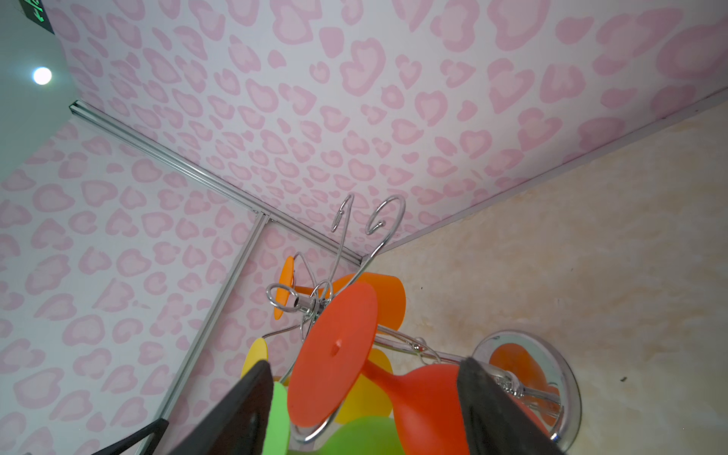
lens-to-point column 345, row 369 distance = 11.9 cm.
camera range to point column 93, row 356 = 60.5 cm.
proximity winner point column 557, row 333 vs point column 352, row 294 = Point column 352, row 294.
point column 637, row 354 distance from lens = 27.8 cm.
